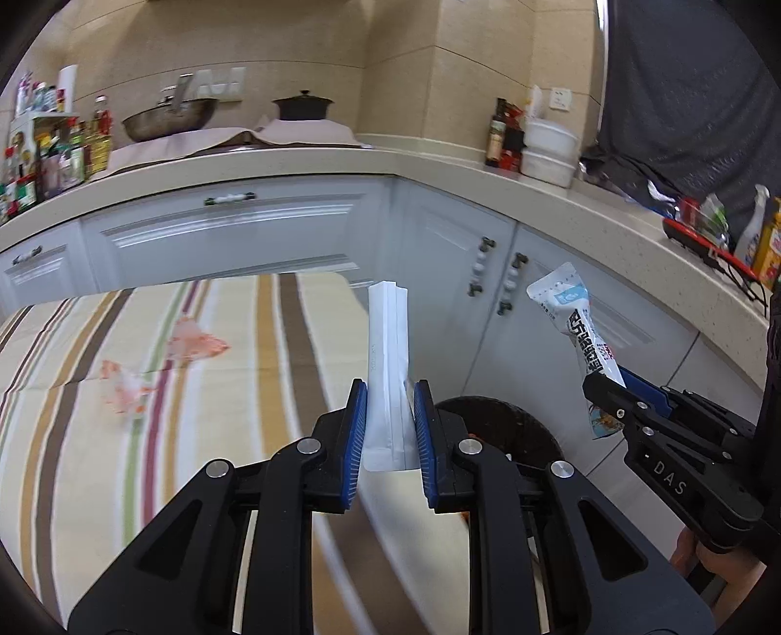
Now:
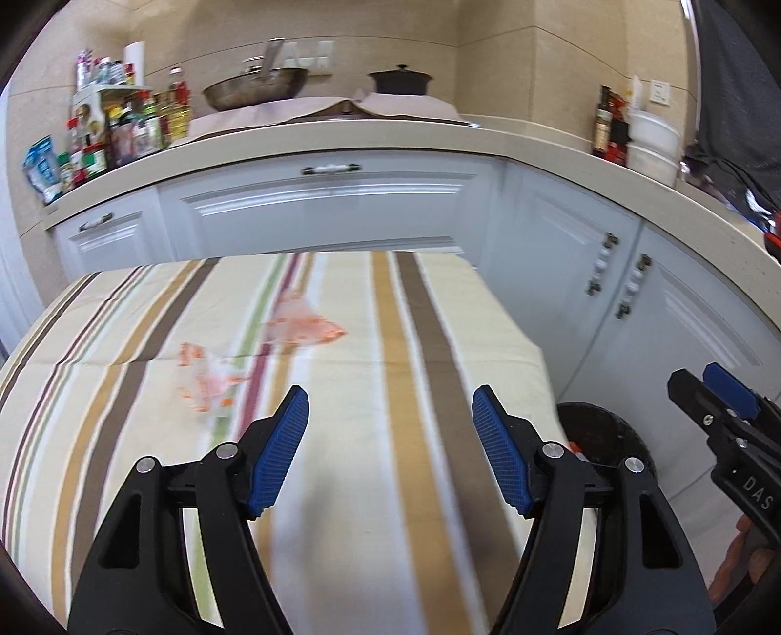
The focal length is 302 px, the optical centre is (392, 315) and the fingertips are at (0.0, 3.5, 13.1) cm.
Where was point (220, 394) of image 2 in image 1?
[134, 402]
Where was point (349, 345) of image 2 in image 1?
[232, 356]
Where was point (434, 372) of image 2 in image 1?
[299, 374]
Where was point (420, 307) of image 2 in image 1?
[293, 321]
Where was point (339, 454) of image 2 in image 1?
[221, 443]
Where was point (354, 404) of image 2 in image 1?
[233, 403]
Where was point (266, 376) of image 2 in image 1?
[169, 386]
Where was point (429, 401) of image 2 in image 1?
[292, 397]
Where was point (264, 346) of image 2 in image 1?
[167, 362]
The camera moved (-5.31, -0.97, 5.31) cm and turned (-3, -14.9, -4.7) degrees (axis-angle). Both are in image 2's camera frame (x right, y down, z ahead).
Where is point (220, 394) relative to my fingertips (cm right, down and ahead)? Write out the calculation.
In image 1: (134, 402)
Lens distortion: too large to triangulate
Depth ≈ 20.6 cm
Right of the camera ≈ -13.7 cm
Down from the camera ≈ 6.3 cm
Offset = (right, down, depth) − fingertips = (-13.7, 6.3, 20.6) − (0.0, 3.5, 13.1) = (-13.7, 2.8, 7.5) cm
Between the fingers? no
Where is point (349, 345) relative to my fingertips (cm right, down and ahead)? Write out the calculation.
In image 1: (232, 356)
Lens distortion: too large to triangulate
Depth ≈ 26.0 cm
Right of the camera = (x − centre x) × depth / focal length = (349 − 392) × 26.0 / 302 = -3.7 cm
Down from the camera = (y − centre y) × depth / focal length = (345 − 315) × 26.0 / 302 = 2.6 cm
Offset = (right, down, depth) − fingertips = (-3.7, 2.6, 26.0) − (0.0, 3.5, 13.1) = (-3.7, -0.9, 12.9) cm
Between the fingers? no
